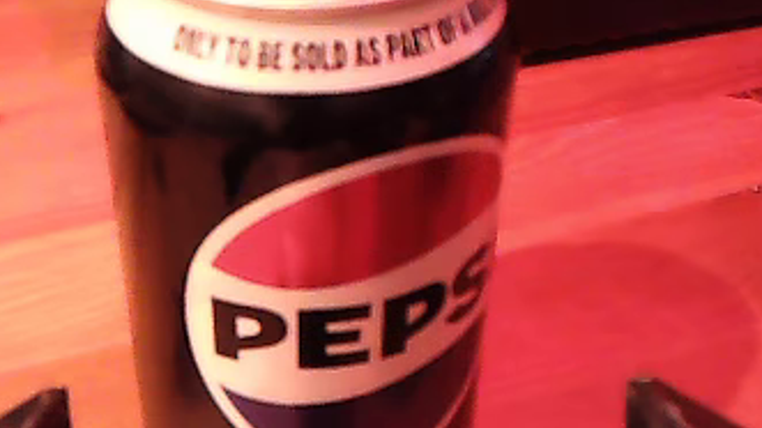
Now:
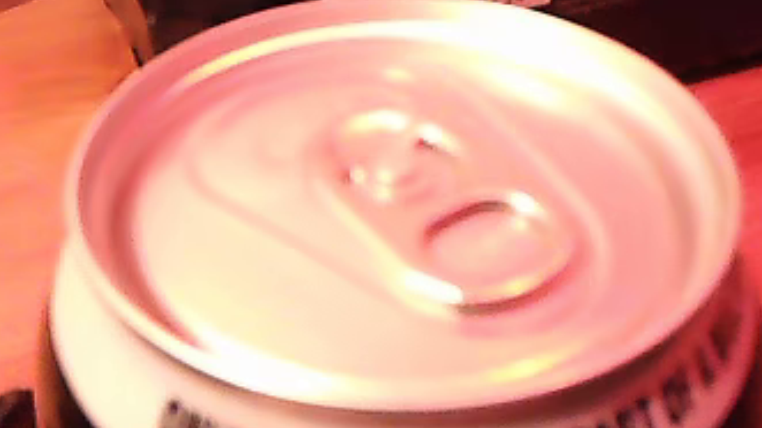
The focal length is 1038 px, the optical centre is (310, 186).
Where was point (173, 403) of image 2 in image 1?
[181, 27]
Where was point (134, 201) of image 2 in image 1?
out of view
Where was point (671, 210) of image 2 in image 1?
out of view
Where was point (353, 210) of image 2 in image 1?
out of view
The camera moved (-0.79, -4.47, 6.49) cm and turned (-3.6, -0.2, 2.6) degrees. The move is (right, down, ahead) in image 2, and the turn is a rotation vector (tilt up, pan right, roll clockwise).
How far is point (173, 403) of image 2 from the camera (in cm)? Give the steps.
Match in image 1: (181, 27)
Lens distortion: small
Corrected for the turn = (181, 27) rotated by (3.6, 0.2, -2.6) degrees = (175, -34)
Disparity in y = -34 - 403 = -437 px
Pixels from centre = -34 - 186 = -220 px
Depth = (focal length · move down - pixels from centre · move ahead) / disparity = (1038 · (-4.47) - (-220) · 6.49) / (-437) = (-4639.86 - (-1427.8)) / (-437) = -3212.06 / (-437) = 7.4 cm
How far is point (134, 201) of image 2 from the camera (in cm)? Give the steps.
Match in image 1: out of view, so can't triangulate
Depth by eye ≈ 8.2 cm
